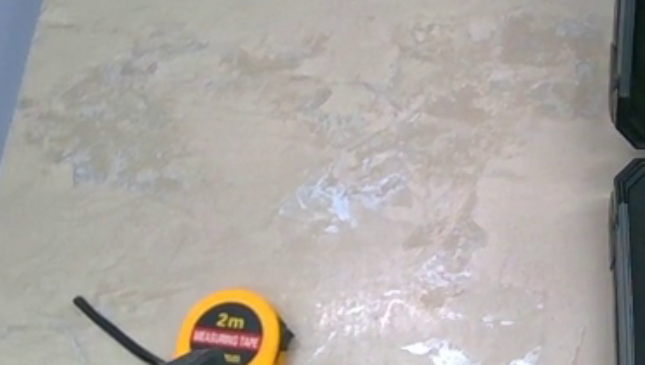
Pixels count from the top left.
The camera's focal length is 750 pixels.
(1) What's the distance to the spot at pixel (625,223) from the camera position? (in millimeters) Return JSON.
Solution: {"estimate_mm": 357}
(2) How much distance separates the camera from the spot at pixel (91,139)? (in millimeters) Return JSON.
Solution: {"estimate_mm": 529}
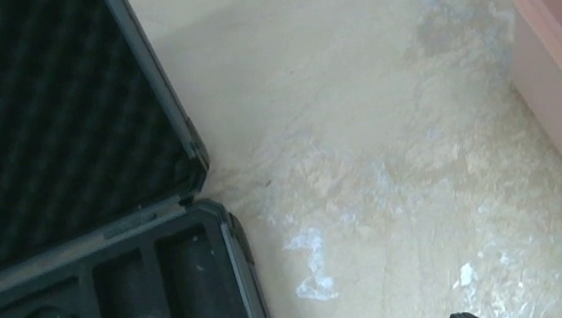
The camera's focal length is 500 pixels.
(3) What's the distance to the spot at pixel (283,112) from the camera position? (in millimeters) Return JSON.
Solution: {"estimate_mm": 449}
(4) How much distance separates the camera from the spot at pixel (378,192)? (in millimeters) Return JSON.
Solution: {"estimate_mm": 397}
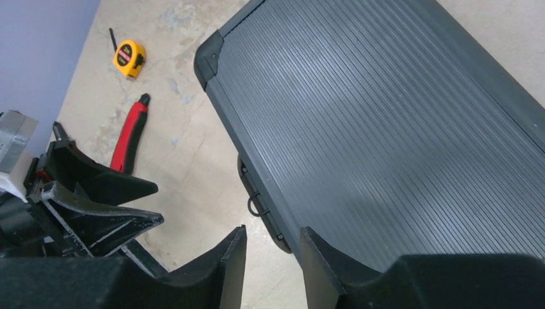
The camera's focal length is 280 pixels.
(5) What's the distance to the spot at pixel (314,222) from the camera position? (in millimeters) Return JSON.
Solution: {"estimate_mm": 236}
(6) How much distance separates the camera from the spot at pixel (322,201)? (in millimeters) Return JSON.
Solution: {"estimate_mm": 235}
